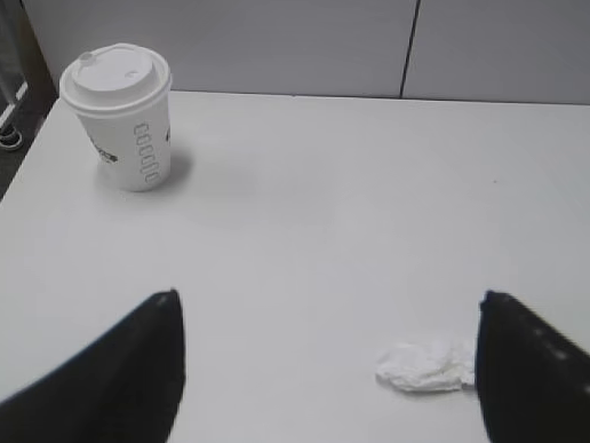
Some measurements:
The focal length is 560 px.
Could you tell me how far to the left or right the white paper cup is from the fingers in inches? left by 6.3 inches
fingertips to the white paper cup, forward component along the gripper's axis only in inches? about 13.1 inches
